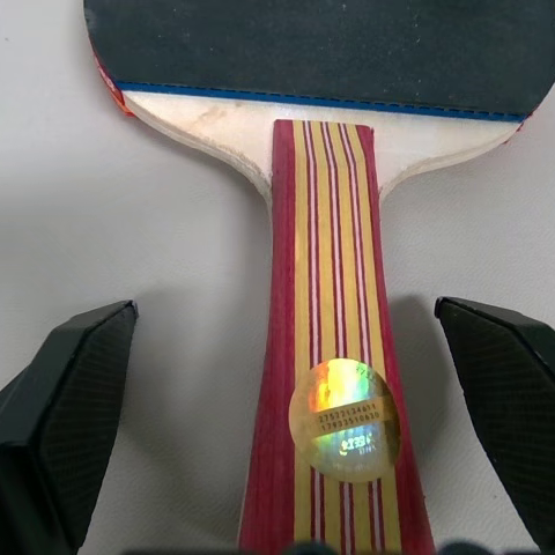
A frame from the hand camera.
[request] If you moved straight from the lens to each object at the same pace, which trip, to the shiny round sticker at (343, 422) or the table tennis paddle at (331, 98), would be slower?
[reply] the table tennis paddle
[request] First claim: the shiny round sticker at (343, 422) is not nearer the camera than the table tennis paddle at (331, 98). Second claim: the table tennis paddle at (331, 98) is not nearer the camera than the shiny round sticker at (343, 422). Which is mistaken, the first claim or the second claim?
[reply] the first claim
